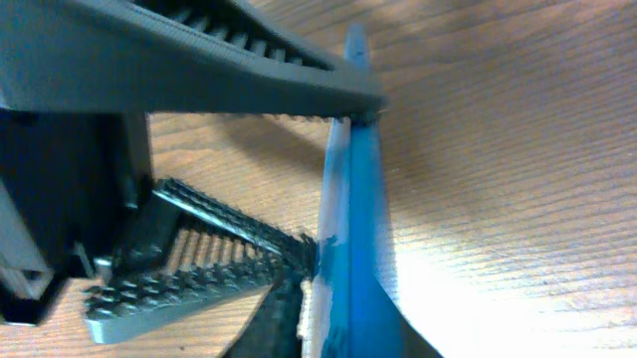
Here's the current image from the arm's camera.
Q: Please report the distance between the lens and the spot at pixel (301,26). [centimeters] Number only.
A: 24.1
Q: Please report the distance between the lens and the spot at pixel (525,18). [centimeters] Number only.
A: 18.8
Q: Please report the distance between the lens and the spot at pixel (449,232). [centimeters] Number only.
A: 18.9
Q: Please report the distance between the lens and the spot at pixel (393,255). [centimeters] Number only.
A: 19.9
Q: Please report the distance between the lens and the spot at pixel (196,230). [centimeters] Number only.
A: 14.0
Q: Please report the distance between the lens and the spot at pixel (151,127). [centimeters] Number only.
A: 28.3
